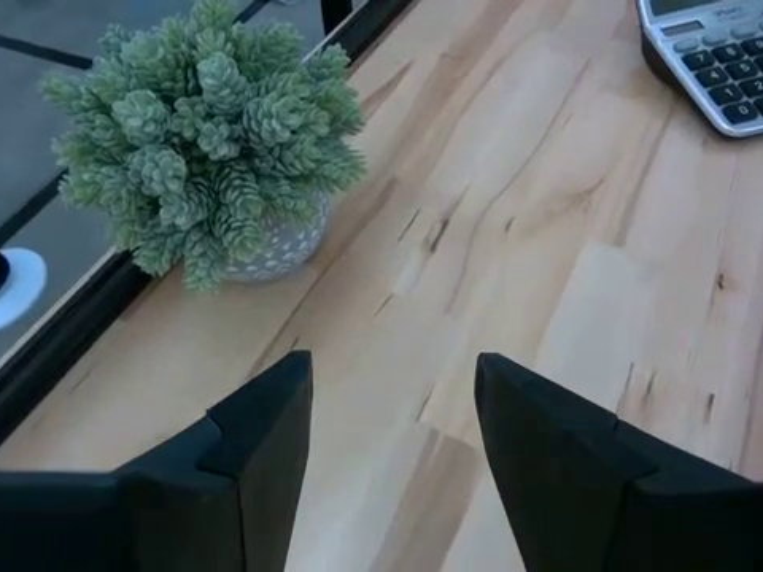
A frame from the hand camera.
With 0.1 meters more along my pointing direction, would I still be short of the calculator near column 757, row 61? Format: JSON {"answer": true}
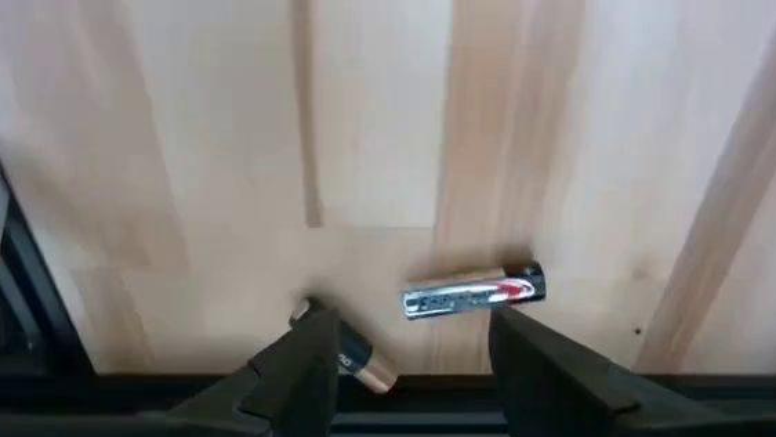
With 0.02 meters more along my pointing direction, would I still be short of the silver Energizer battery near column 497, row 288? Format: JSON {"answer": true}
